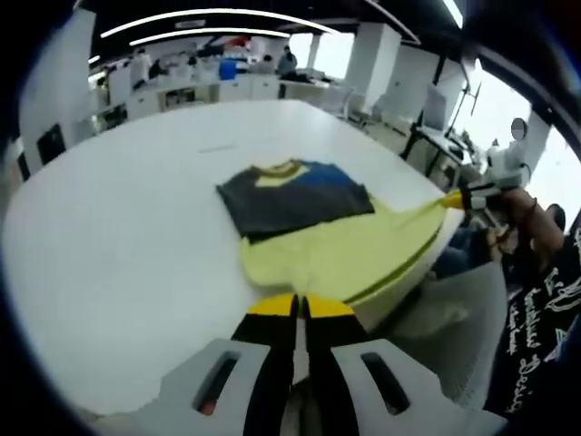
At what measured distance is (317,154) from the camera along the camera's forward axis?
567mm

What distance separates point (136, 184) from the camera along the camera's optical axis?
1.127 feet

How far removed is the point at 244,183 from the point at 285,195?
9.1 centimetres

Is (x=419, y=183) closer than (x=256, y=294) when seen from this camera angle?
No

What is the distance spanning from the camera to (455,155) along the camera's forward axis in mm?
585

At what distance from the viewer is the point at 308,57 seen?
182.62 inches

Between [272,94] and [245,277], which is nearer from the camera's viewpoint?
[245,277]

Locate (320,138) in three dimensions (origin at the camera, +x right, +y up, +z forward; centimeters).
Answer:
(8.5, 27.8, 67.8)

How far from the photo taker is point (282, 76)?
231.7 centimetres

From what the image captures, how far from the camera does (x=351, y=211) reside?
39.0 centimetres

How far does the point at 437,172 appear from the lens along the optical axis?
6.511 feet

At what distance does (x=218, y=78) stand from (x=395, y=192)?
7.971 ft

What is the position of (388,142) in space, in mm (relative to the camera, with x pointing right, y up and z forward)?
(1683, 1331, 3163)

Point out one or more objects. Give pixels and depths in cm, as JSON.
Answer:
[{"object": "yellow garment", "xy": [331, 245], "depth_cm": 29.7}, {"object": "white table", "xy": [136, 200], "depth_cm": 31.1}]

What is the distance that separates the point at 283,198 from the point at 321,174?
0.141 meters

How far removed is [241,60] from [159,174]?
6.101 m

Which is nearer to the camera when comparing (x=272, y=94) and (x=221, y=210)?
(x=221, y=210)

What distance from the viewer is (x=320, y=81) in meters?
3.159
